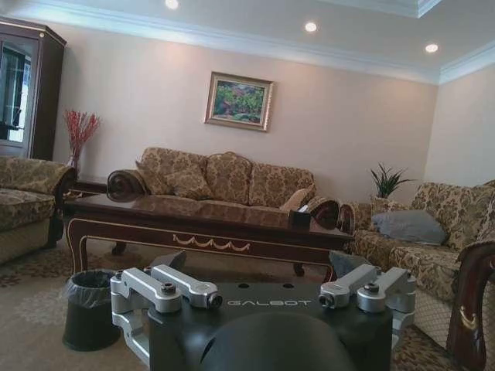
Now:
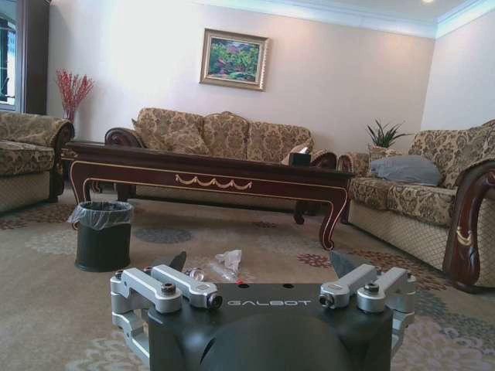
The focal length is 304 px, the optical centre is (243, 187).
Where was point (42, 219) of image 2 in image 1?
[37, 272]
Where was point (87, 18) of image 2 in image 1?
[99, 59]
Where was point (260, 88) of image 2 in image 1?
[264, 129]
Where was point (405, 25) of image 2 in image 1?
[409, 72]
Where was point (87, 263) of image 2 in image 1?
[75, 342]
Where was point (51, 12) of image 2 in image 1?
[65, 54]
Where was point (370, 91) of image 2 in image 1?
[374, 135]
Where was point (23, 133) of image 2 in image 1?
[26, 180]
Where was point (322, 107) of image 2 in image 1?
[326, 149]
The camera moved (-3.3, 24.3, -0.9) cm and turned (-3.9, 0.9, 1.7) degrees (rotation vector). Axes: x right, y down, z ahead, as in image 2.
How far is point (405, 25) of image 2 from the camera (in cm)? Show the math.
Same point in image 1: (409, 72)
Lens distortion: small
Corrected for the turn = (409, 72) rotated by (3.9, -0.9, -1.7) degrees = (404, 44)
Parallax in y = 44 - 25 = 19 px
Pixels from centre = 44 - 187 = -143 px
Depth = (focal length * move down - pixels from centre * move ahead) / parallax = (304 * 24.3 - (-143) * (-0.9)) / 19 = (7387.2 - 128.7) / 19 = 7258.5 / 19 = 382.0 cm
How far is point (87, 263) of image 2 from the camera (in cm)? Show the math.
Same point in image 1: (75, 342)
Lens distortion: small
Corrected for the turn = (75, 342) rotated by (3.9, -0.9, -1.7) degrees = (79, 323)
Parallax in y = 323 - 263 = 60 px
Pixels from centre = 323 - 187 = 136 px
Depth = (focal length * move down - pixels from centre * move ahead) / parallax = (304 * 24.3 - 136 * (-0.9)) / 60 = (7387.2 - (-122.4)) / 60 = 7509.6 / 60 = 125.2 cm
